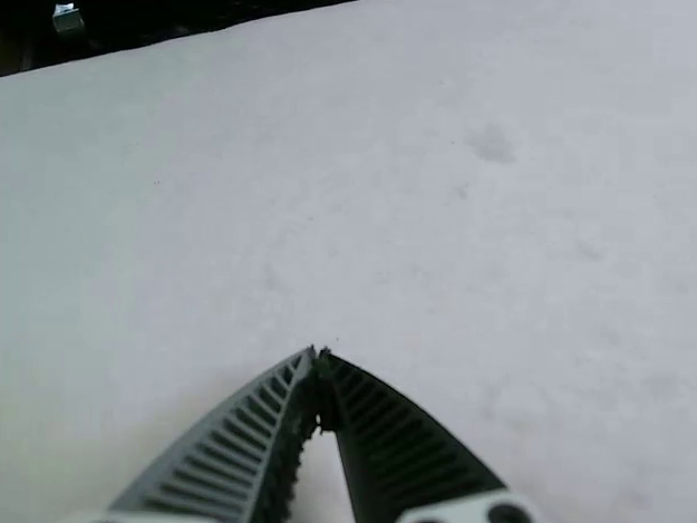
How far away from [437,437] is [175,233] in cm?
12.7

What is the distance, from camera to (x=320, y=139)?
8.13 inches

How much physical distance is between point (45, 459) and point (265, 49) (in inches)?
7.43

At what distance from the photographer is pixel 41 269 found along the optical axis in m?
0.178

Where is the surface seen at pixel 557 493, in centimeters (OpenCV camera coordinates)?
(5.5, 6.1, 13.3)

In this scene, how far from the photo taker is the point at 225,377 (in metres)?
0.154

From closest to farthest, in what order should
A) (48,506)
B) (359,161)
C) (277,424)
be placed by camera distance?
(277,424)
(48,506)
(359,161)

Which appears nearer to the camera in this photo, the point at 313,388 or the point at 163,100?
the point at 313,388

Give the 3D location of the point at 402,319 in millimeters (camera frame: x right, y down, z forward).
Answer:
(17, 19, 162)

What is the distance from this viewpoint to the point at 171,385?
15.4 centimetres

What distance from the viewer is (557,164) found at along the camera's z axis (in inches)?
7.63

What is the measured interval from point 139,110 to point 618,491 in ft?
0.730

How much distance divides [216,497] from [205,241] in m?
0.113

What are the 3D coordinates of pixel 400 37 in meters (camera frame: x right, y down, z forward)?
(0.025, -0.106, 0.239)

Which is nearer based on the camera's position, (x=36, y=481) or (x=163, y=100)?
(x=36, y=481)

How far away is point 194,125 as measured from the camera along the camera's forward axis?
0.214 m

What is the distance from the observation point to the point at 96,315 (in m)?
0.167

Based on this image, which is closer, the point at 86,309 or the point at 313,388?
the point at 313,388

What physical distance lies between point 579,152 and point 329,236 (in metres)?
0.104

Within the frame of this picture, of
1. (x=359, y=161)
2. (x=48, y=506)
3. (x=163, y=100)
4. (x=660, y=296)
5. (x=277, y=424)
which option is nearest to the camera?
(x=277, y=424)

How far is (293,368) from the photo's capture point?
12.0 cm

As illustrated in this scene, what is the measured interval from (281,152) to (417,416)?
133mm

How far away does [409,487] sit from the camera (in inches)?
3.39
